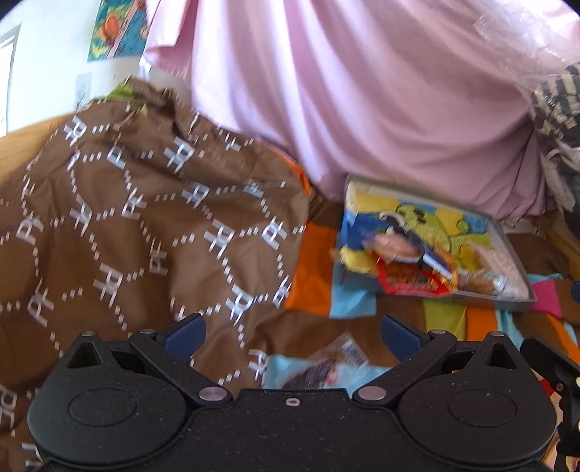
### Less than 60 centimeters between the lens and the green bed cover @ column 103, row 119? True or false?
Green bed cover not found.

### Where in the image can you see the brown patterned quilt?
column 127, row 218

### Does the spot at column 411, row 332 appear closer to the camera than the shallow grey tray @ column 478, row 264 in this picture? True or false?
True.

